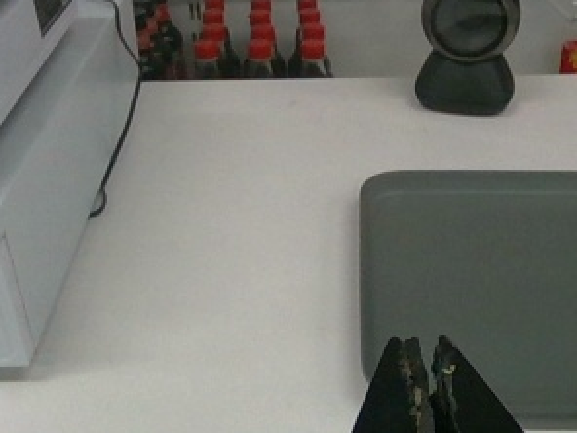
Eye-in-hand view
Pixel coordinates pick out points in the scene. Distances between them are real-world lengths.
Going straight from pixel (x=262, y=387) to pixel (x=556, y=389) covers 6.5 inches.
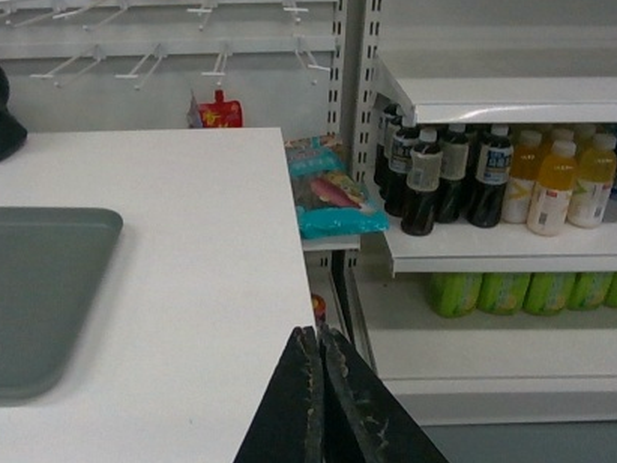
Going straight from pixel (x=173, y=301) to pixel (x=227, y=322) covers 2.2 inches.
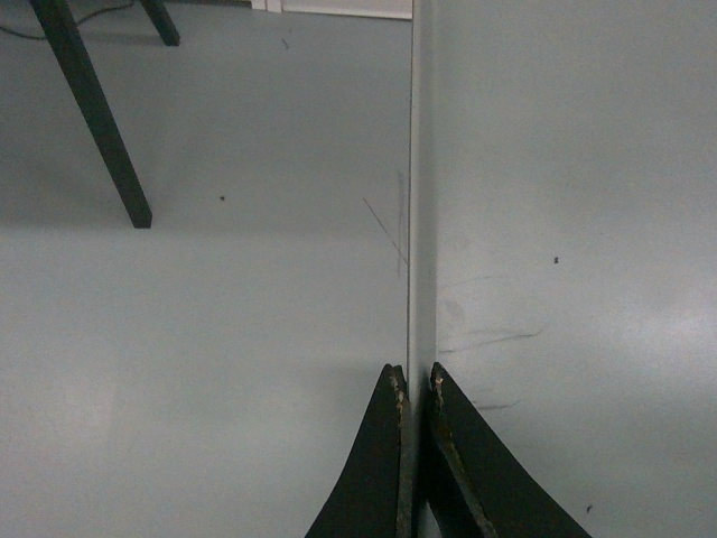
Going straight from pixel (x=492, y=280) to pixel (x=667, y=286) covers 1.9 inches.
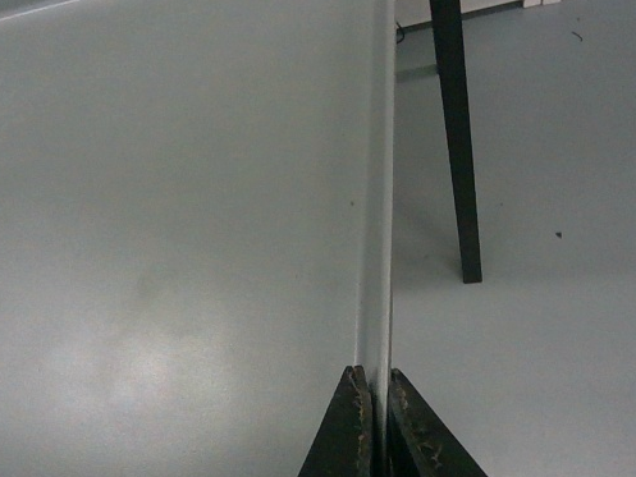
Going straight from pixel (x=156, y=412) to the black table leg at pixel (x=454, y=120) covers 25.9 inches.
